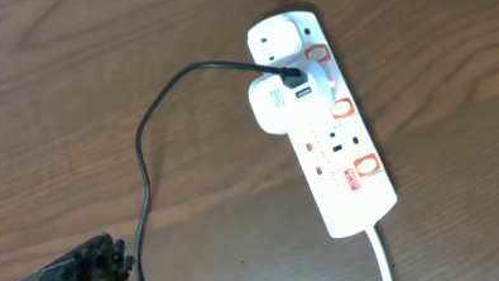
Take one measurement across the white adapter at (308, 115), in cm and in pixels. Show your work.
Real span ≈ 20.4 cm
Endpoints: (265, 21), (361, 230)
Span in the image = √((361 - 265)² + (230 - 21)²) = 230 px
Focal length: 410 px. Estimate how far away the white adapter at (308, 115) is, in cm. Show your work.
Distance = focal length × real span / span in the image = 410 × 20.4 / 230 = 36.4 cm
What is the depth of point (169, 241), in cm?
39.2
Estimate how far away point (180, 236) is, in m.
0.391
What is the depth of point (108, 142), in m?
0.417
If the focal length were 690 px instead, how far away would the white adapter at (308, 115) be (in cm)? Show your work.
Distance = focal length × real span / span in the image = 690 × 20.4 / 230 = 61.2 cm
